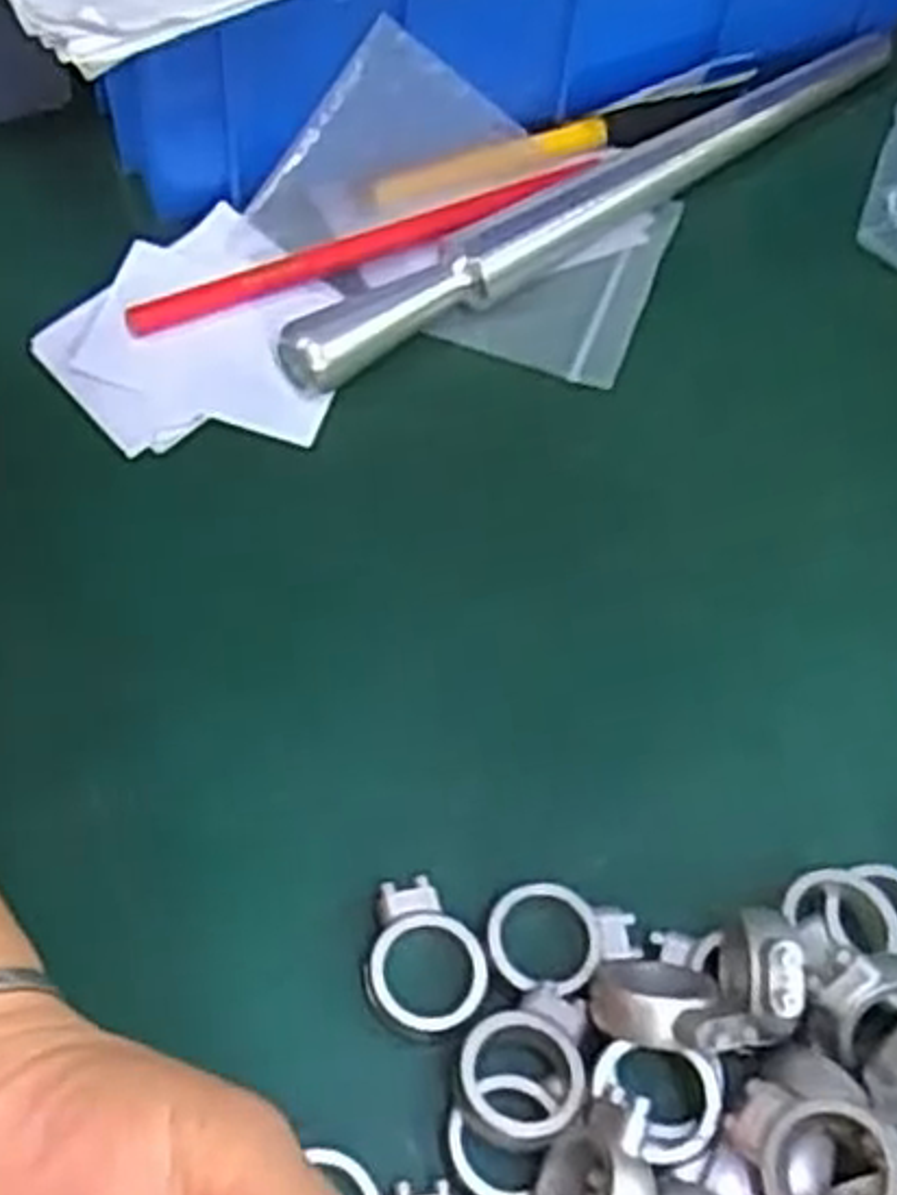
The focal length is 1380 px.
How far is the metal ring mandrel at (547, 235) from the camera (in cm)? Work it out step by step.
Endpoints: (285, 370), (887, 57)
True span ≈ 20.7 cm
Span in pixels = √((887 - 285)² + (370 - 57)²) = 679 px
Distance from the camera = focal length · true span / span in pixels = 1380 · 20.7 / 679 = 42.1 cm
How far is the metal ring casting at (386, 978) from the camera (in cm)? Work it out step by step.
Endpoints: (422, 875), (422, 1039)
True span ≈ 3.6 cm
Span in pixels = 1039 - 875 = 164 px
Distance from the camera = focal length · true span / span in pixels = 1380 · 3.6 / 164 = 30.3 cm
